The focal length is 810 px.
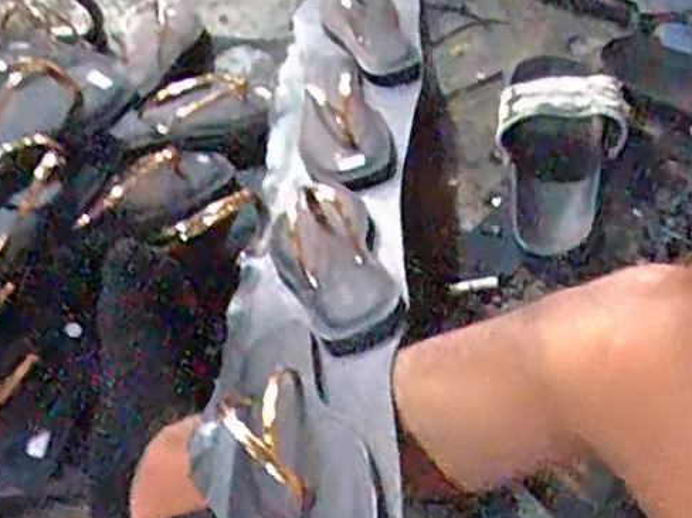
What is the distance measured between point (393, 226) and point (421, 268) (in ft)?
0.354

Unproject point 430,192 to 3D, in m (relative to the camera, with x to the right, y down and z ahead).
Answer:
(0.084, -0.066, 0.810)

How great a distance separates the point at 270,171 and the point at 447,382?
0.379m

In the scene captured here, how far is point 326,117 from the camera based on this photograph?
0.787 meters

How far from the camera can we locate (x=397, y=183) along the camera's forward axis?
2.410ft

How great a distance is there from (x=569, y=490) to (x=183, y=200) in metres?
0.457

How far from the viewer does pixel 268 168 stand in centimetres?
80.7

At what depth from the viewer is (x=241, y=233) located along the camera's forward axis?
767mm

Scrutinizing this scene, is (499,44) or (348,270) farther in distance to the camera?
(499,44)

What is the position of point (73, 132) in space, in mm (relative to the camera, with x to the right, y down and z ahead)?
(-249, -115, 737)

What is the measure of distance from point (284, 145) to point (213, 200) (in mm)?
97

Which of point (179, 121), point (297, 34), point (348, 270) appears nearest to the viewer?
point (348, 270)

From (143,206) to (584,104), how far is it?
1.402 feet

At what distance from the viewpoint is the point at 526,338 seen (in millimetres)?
477

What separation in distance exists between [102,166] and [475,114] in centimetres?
39.5

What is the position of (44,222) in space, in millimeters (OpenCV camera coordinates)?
(-252, -31, 677)

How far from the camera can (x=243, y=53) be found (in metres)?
1.016

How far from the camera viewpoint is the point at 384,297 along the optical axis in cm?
55.7

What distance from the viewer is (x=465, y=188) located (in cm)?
81.5

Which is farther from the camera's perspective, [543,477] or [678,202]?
[678,202]

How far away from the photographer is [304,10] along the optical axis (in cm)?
104.0

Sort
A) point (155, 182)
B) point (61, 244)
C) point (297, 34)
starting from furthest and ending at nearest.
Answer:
1. point (297, 34)
2. point (155, 182)
3. point (61, 244)
